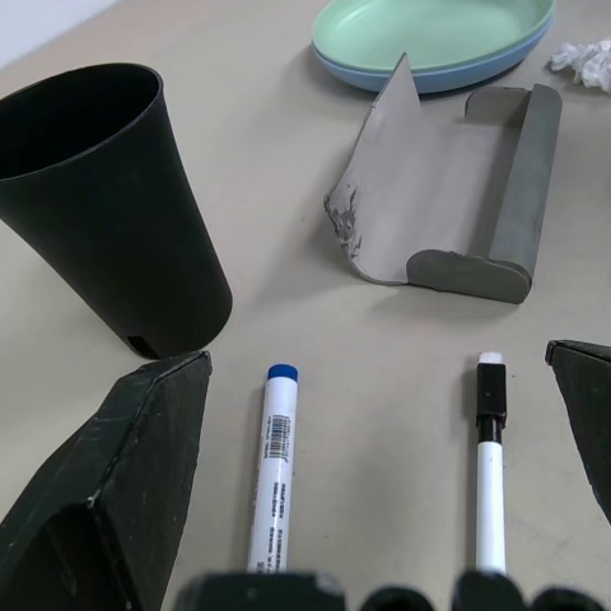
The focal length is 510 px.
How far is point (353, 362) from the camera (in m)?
0.218
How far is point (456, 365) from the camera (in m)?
0.208
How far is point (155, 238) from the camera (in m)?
0.188
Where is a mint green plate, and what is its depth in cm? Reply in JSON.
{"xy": [362, 35], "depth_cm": 41.6}
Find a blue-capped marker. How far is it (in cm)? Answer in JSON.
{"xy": [274, 476], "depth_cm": 17.5}
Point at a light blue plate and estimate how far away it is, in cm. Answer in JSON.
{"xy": [429, 82], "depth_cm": 33.2}
